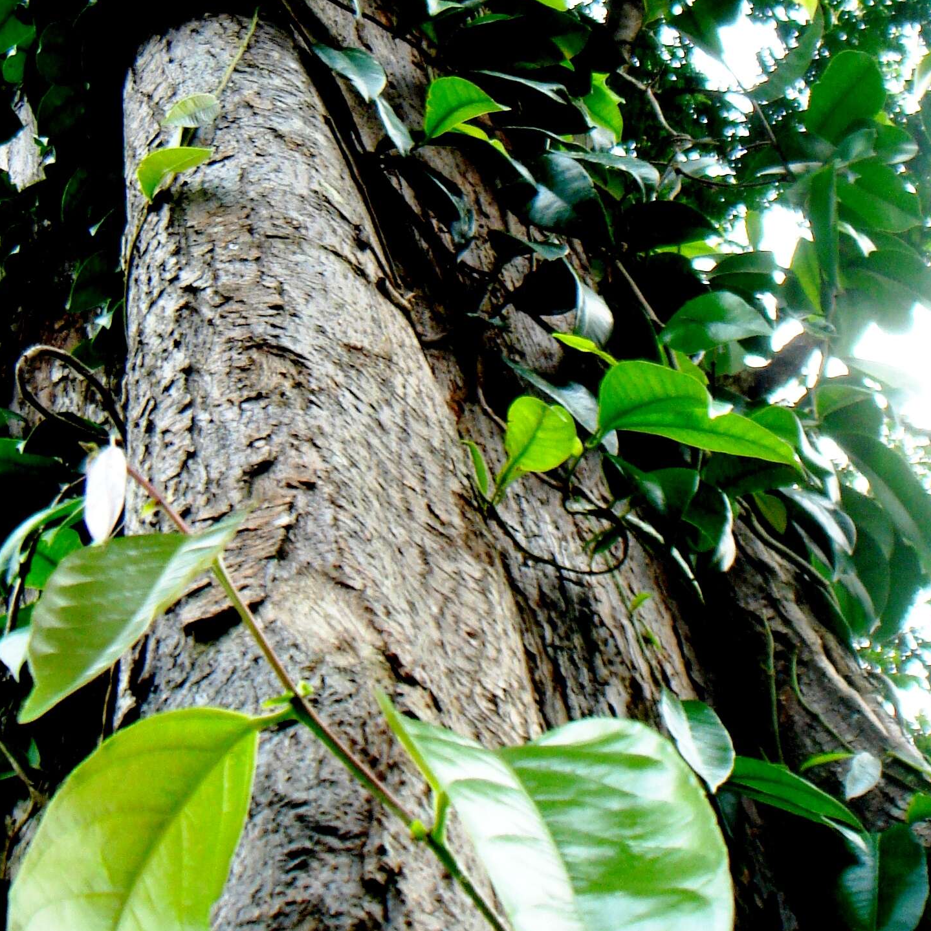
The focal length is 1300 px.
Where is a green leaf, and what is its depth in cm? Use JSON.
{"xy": [108, 606], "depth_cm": 31.2}
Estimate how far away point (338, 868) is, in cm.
36.1
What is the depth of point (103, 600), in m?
0.313
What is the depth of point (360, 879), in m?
0.361
